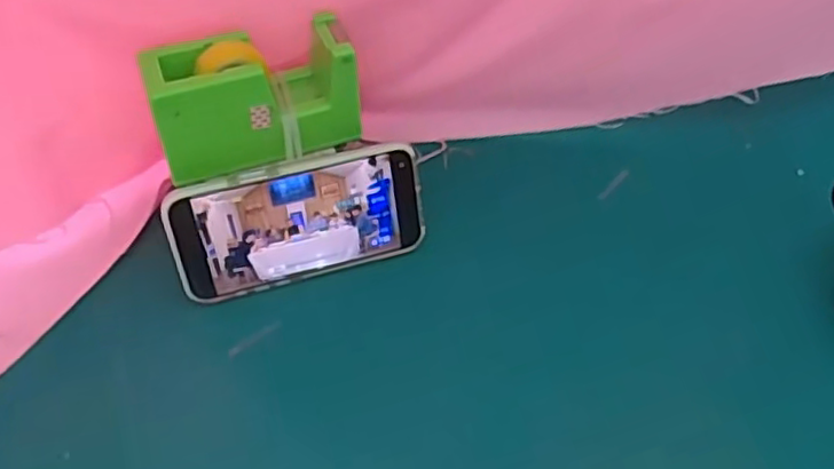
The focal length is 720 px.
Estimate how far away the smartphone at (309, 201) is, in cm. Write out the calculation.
Edges: (171, 252), (420, 191)
Physical size across the view ≈ 16.5 cm
Apparent size = √((420 − 171)² + (252 − 191)²) = 256 px
Distance = focal length × physical size ÷ apparent size = 720 × 16.5 ÷ 256 = 46.4 cm
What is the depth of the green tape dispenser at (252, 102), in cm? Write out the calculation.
Edges: (152, 117), (357, 66)
Physical size across the view ≈ 13.4 cm
Apparent size = √((357 − 152)² + (117 − 66)²) = 211 px
Distance = focal length × physical size ÷ apparent size = 720 × 13.4 ÷ 211 = 45.7 cm
